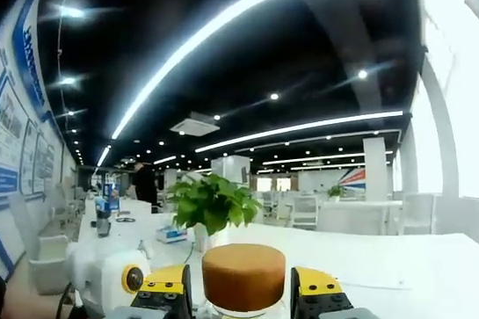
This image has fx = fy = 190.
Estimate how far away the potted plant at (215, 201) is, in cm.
69.8
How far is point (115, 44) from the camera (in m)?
1.564
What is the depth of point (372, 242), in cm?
70.1
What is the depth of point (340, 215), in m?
1.050
